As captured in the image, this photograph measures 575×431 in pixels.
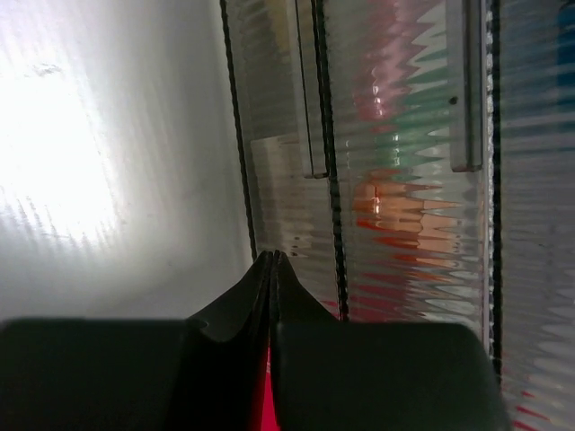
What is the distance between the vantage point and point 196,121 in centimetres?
14.9

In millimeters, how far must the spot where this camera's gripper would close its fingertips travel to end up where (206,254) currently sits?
31

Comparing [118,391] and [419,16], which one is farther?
[419,16]

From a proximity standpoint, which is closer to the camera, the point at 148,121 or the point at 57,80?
the point at 57,80

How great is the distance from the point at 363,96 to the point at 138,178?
0.09 m

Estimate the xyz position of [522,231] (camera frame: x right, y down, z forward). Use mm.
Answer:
(61, 3, 91)

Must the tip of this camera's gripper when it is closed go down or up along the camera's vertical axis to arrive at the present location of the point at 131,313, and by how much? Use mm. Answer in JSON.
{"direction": "down", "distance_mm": 19}

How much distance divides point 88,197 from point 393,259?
107 mm

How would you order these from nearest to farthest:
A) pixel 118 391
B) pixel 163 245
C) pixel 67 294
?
pixel 118 391
pixel 67 294
pixel 163 245

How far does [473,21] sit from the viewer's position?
8.6cm

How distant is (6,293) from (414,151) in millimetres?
132

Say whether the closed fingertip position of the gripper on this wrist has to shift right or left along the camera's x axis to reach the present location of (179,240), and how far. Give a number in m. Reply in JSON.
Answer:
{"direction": "left", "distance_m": 0.039}

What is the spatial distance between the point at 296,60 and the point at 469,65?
2.32 inches

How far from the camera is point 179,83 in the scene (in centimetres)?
14.2

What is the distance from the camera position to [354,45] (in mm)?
110

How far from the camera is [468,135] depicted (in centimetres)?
9.4

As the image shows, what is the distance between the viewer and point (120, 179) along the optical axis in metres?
0.13

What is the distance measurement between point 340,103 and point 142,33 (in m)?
0.08

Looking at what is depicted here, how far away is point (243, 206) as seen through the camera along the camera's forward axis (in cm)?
16.9

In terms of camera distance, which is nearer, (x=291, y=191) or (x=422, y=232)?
(x=422, y=232)

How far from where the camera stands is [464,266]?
10.5 centimetres

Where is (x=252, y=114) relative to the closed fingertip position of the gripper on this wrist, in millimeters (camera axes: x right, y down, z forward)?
(-9, -62, 1)

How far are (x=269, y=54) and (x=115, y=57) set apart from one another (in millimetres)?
56

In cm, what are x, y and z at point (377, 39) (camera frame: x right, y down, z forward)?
(2.7, -5.5, 10.5)

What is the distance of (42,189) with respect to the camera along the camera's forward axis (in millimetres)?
111

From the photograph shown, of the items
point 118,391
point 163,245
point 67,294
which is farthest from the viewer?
point 163,245

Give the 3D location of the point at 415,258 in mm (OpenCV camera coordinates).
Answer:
(42, 12, 116)
